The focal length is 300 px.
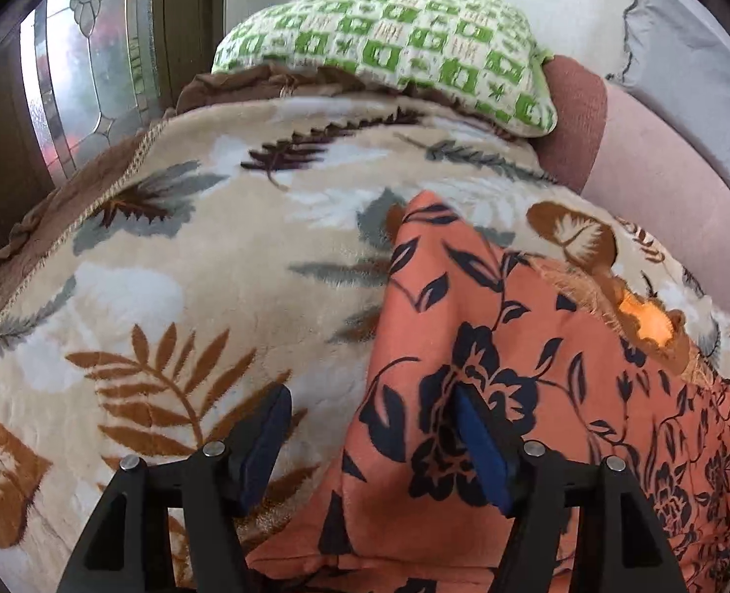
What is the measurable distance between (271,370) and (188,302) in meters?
0.063

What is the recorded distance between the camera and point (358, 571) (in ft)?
0.219

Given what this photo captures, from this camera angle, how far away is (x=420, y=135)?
0.905ft

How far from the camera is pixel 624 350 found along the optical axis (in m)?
0.141

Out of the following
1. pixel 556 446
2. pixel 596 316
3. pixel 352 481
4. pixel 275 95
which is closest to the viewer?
pixel 352 481

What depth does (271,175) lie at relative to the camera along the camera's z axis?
0.228 m

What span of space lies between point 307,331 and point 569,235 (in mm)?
261

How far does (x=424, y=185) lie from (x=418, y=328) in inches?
6.57

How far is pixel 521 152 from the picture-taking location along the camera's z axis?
325mm

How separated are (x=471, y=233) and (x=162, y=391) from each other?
17.0 centimetres

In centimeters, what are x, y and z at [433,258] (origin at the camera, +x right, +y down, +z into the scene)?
(2.9, -1.7, 12.8)

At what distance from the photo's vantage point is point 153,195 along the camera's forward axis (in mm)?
205

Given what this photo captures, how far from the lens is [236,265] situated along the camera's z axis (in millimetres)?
163

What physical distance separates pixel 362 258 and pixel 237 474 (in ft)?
0.444

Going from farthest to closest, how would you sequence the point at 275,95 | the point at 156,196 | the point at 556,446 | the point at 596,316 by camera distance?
the point at 275,95, the point at 156,196, the point at 596,316, the point at 556,446

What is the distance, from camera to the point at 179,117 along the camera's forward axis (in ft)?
0.738

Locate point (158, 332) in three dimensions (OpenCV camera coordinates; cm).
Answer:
(-10.7, 1.7, 13.0)

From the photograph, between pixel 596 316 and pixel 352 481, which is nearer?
pixel 352 481

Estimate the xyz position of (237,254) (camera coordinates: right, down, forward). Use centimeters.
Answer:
(-7.5, -2.5, 16.8)

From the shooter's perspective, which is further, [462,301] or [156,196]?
[156,196]

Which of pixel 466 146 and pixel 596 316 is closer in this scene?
pixel 596 316

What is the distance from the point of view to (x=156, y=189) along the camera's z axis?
0.210 meters

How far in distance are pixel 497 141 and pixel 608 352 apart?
0.924ft
